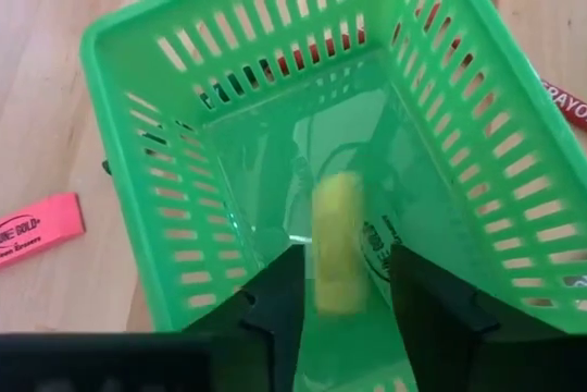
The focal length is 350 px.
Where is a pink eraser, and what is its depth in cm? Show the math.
Pixel: (24, 232)
Endpoints: (16, 212), (33, 254)
Size in pixels = sqrt((33 - 16)^2 + (254 - 212)^2) = 45 px
Real size ≈ 2.1 cm
Depth = focal length * real size / size in pixels = 350 * 2.1 / 45 = 16.3 cm
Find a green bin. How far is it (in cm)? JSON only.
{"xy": [332, 163], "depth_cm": 14.7}
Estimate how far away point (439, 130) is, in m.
0.132
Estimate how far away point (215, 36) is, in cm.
12.4
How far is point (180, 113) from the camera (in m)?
0.142
